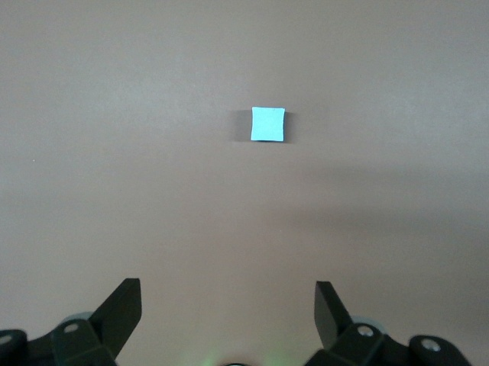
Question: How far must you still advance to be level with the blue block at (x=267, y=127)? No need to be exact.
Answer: Estimated 39 cm.

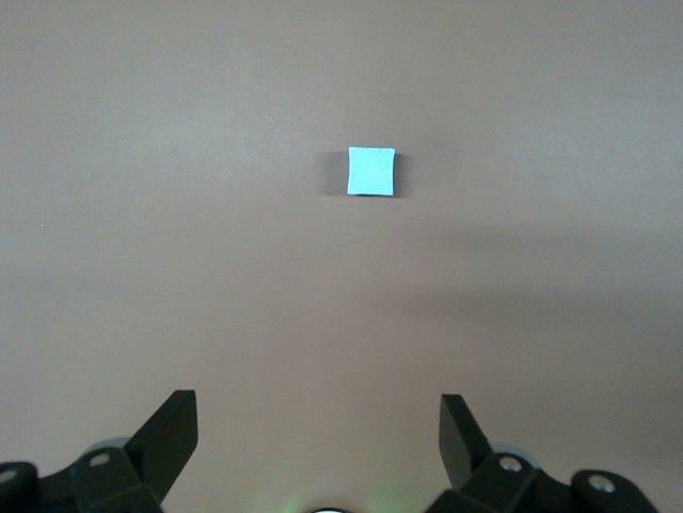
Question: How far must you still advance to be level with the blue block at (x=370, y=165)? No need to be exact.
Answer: Estimated 38 cm.

